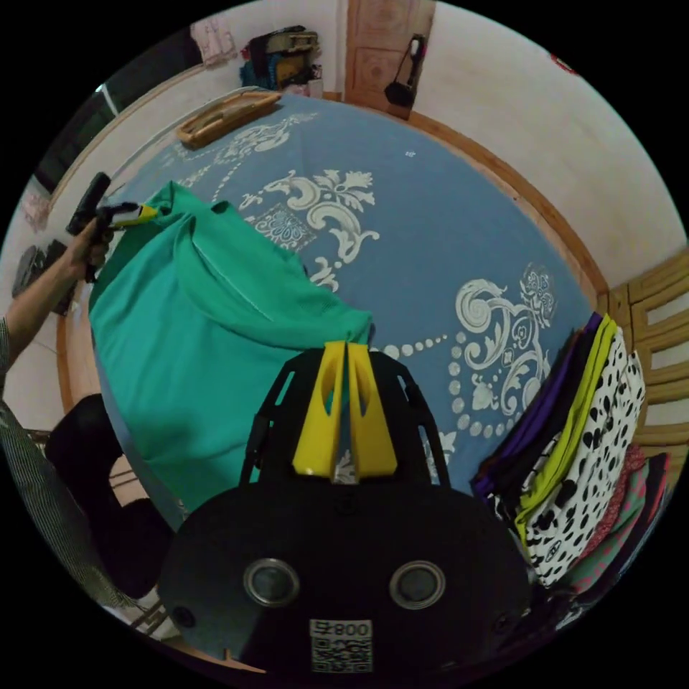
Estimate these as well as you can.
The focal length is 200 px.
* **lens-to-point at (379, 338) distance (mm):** 302
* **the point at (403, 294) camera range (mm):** 313
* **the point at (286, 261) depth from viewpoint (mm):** 304
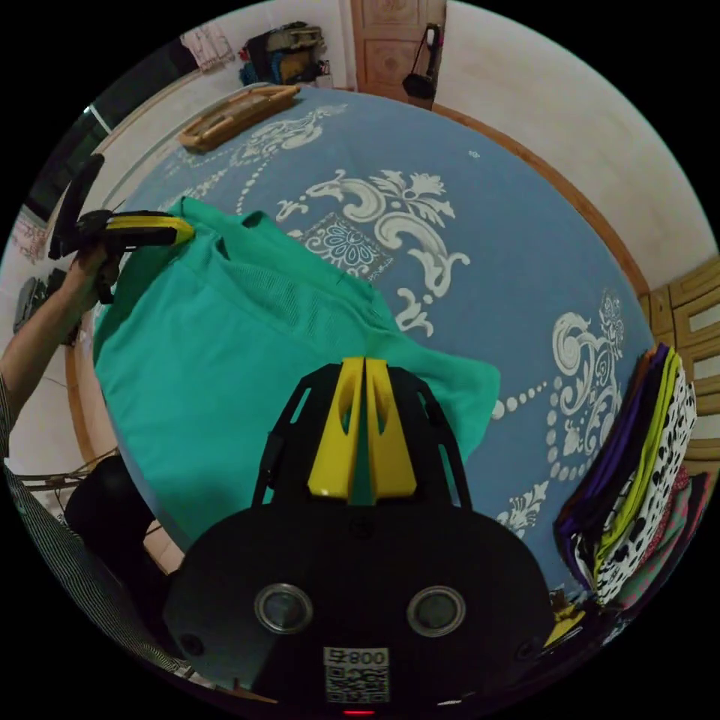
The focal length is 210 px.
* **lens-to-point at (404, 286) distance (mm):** 265
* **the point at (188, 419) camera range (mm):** 242
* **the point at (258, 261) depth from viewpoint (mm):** 261
